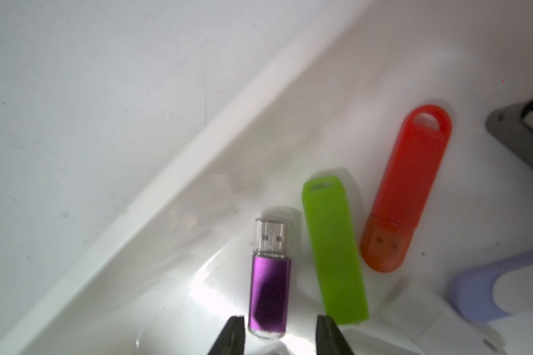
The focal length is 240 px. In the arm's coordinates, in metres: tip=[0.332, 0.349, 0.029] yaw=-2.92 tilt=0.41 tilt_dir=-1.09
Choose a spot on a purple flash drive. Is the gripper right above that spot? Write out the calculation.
Purple flash drive: at (267, 298)
Where the gripper would land: (278, 313)
Offset right in the picture ≈ -0.005 m
Offset up in the picture ≈ 0.006 m
Picture right, in the arm's axes = (cos(yaw), sin(yaw)) = (cos(-2.92), sin(-2.92)) = (-0.976, -0.220)
Picture up, in the arm's axes = (-sin(yaw), cos(yaw)) = (0.220, -0.976)
Move = offset right · picture right + offset up · picture up = -0.005 · (-0.976, -0.220) + 0.006 · (0.220, -0.976) = (0.006, -0.005) m
Goal = tip + move = (0.332, 0.349) + (0.006, -0.005) = (0.338, 0.344) m
Distance to move = √(0.006² + (-0.005)²) = 0.008 m
Lined up (within 0.02 m)? 0.008 < 0.02, so yes
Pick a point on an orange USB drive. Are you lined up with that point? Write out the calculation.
Orange USB drive: at (424, 135)
Where the gripper would land: (278, 313)
Offset right in the picture ≈ 0.055 m
Offset up in the picture ≈ 0.071 m
Picture right, in the arm's axes = (cos(yaw), sin(yaw)) = (cos(-2.92), sin(-2.92)) = (-0.976, -0.220)
Picture up, in the arm's axes = (-sin(yaw), cos(yaw)) = (0.220, -0.976)
Move = offset right · picture right + offset up · picture up = 0.055 · (-0.976, -0.220) + 0.071 · (0.220, -0.976) = (-0.038, -0.081) m
Goal = tip + move = (0.332, 0.349) + (-0.038, -0.081) = (0.294, 0.268) m
Distance to move = √((-0.038)² + (-0.081)²) = 0.089 m
Lined up (within 0.02 m)? 0.089 ≥ 0.02, so no
